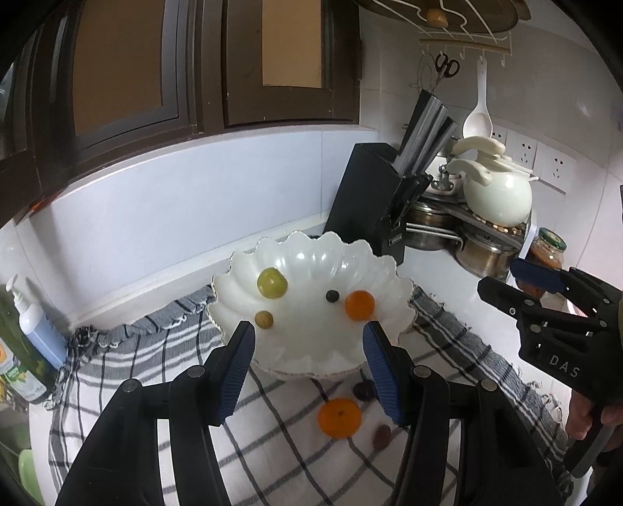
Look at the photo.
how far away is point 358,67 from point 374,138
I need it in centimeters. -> 20.3
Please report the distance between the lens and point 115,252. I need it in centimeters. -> 29.1
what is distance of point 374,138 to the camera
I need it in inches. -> 20.6
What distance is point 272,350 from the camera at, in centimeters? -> 30.1
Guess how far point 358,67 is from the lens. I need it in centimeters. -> 44.2
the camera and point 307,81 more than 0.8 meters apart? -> no
